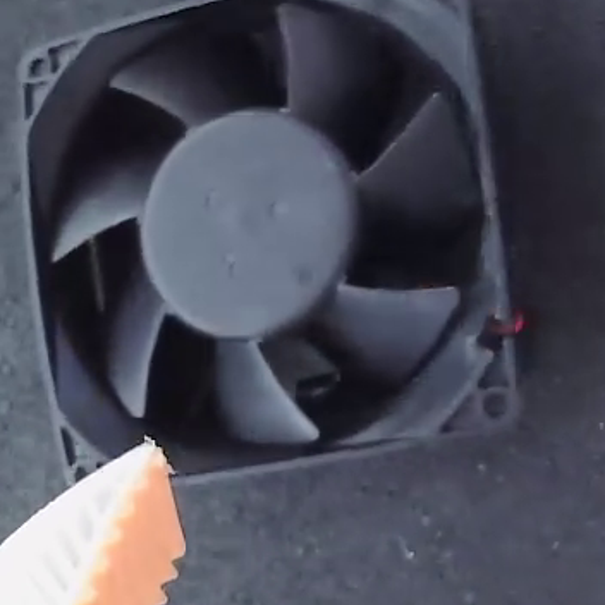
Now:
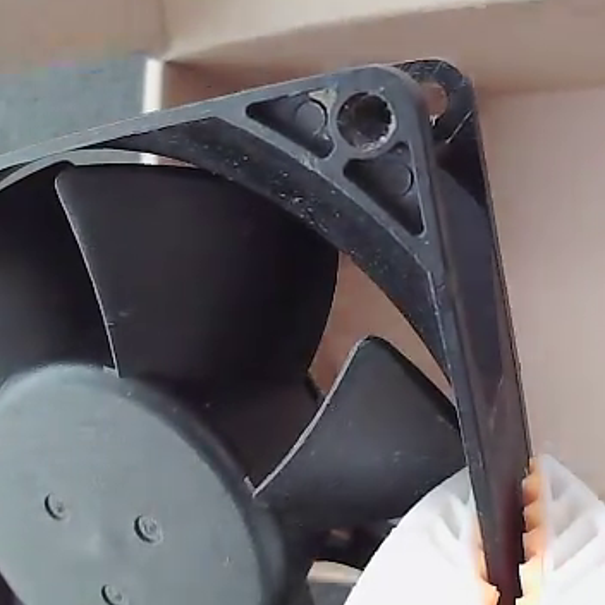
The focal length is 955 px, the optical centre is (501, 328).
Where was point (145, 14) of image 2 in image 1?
out of view
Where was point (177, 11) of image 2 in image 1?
out of view
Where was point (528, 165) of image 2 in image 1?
out of view
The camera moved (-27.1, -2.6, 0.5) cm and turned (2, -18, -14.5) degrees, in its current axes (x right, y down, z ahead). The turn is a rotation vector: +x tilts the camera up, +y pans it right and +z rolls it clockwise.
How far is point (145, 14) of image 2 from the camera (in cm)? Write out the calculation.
In image 1: out of view, so can't triangulate
Estimated depth ~ 20.8 cm
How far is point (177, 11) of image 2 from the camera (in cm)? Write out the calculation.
In image 1: out of view, so can't triangulate
Estimated depth ~ 21.1 cm
